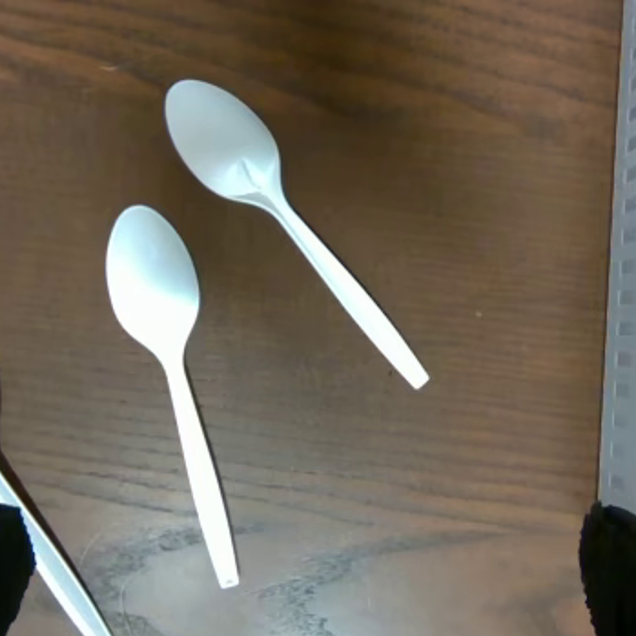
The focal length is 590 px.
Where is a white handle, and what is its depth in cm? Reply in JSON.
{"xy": [194, 445], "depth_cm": 25.6}
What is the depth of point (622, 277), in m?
0.267
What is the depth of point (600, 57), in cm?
27.0
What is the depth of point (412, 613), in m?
0.266
